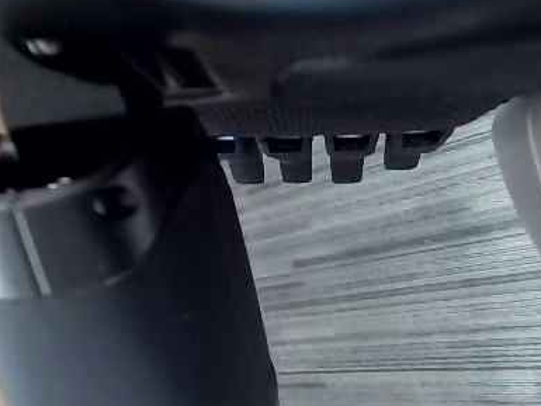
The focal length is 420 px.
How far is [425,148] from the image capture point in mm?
109

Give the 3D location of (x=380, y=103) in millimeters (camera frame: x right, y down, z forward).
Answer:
(17, -16, 67)

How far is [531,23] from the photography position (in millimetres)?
47

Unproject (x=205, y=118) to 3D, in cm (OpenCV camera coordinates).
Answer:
(-1.0, -1.4, 7.1)

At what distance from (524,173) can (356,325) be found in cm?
63.0

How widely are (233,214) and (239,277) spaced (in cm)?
1.1

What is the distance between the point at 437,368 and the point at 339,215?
0.912 ft

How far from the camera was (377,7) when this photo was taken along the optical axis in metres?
0.045

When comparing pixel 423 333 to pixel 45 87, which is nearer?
pixel 45 87

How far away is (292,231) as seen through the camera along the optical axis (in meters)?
0.730

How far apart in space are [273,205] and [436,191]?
11.00 inches

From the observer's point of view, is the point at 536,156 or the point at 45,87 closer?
the point at 45,87

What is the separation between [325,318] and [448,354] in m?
0.204

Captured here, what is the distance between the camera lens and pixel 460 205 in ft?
1.894

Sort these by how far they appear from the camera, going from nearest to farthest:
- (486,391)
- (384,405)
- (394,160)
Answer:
(394,160) → (486,391) → (384,405)

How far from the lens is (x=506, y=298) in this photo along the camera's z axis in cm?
54.9

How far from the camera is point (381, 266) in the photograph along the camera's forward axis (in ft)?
2.117

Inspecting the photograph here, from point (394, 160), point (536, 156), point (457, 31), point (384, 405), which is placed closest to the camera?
point (457, 31)

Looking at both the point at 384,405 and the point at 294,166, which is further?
the point at 384,405

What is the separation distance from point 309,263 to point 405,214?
0.185 meters

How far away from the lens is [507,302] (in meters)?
0.549

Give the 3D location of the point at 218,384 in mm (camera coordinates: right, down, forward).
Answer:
(-8, 27, 61)

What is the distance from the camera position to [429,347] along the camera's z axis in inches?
24.06
